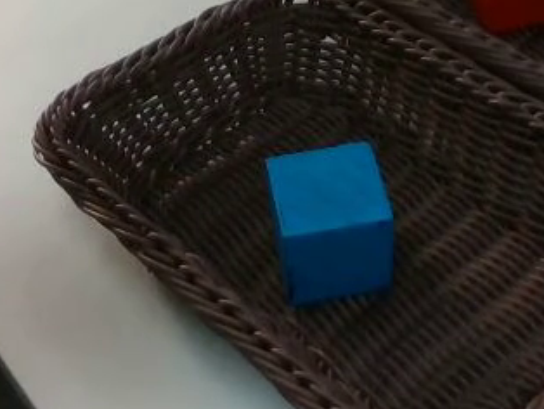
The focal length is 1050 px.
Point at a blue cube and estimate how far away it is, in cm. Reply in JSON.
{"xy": [335, 217], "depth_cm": 45.1}
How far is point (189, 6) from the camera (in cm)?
66.7
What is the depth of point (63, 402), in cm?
47.0
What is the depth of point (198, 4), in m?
0.668
